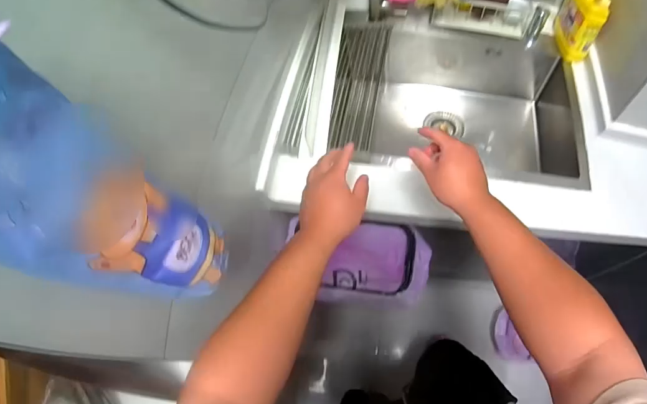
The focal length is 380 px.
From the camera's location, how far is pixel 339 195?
18.17 inches

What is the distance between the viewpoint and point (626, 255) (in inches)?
31.25

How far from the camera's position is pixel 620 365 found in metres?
0.23

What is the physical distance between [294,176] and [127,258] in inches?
19.62

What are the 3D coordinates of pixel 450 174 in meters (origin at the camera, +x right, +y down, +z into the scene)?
(0.147, -0.032, 0.429)

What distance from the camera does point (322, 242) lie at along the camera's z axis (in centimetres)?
42.7

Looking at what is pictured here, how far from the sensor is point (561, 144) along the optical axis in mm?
729

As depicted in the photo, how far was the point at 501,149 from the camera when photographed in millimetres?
1056

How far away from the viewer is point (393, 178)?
71.1 centimetres

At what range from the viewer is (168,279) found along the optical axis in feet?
0.89

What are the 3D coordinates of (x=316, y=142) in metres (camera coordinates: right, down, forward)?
(-0.015, -0.112, 0.723)

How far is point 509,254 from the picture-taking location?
0.35 meters

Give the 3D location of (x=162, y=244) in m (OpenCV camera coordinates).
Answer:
(-0.115, 0.029, 0.253)
